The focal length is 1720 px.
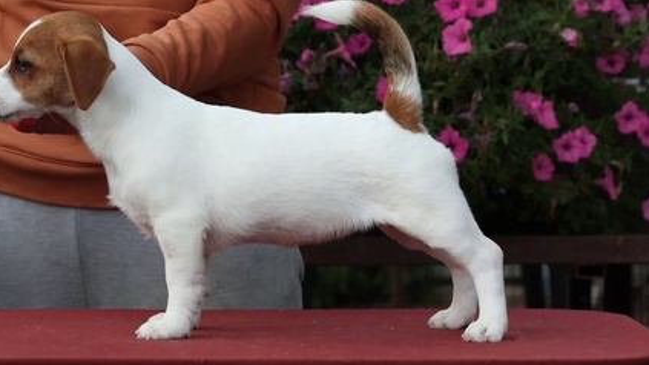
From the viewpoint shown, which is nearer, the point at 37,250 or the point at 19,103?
the point at 19,103

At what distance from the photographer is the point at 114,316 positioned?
2.53m

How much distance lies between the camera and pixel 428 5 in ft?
13.3

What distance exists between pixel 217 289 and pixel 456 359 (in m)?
0.77

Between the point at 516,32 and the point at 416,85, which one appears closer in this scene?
the point at 416,85

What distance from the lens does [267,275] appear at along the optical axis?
9.29 ft

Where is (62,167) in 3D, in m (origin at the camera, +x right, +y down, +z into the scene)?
(-0.41, -0.02, 2.69)

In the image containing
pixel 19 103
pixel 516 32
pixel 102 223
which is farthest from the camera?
pixel 516 32

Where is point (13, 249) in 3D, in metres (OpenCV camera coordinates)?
(-0.49, 0.11, 2.73)

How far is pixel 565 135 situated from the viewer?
155 inches

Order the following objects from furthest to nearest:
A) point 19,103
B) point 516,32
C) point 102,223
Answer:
1. point 516,32
2. point 102,223
3. point 19,103

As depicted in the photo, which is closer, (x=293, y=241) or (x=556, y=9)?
(x=293, y=241)

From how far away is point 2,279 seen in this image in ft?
9.09

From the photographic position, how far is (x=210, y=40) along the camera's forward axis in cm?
260

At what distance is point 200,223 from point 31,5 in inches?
23.9

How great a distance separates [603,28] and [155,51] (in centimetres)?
179

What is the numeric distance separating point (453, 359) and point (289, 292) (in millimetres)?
808

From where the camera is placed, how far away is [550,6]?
4017mm

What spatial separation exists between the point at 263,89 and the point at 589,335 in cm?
77

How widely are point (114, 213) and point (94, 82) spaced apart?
0.52 meters

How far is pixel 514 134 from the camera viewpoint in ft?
12.9

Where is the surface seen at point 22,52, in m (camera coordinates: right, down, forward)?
(-0.39, -0.17, 2.24)

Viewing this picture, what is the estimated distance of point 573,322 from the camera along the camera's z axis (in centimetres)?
252
